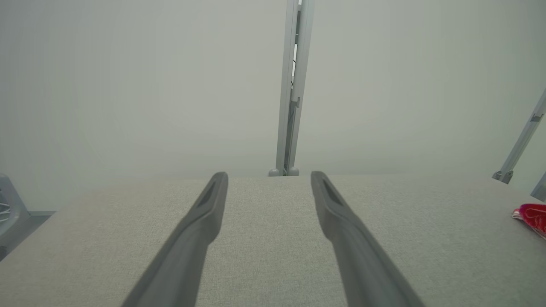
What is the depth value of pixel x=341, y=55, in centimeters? Roughly 65.6cm
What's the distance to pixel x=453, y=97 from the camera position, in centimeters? Roughly 74.7cm
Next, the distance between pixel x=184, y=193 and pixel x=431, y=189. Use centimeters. Roughly 54.0cm
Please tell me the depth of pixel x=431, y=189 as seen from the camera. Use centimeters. Roughly 46.5cm
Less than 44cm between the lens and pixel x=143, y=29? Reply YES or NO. NO
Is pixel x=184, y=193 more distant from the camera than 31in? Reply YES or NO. NO
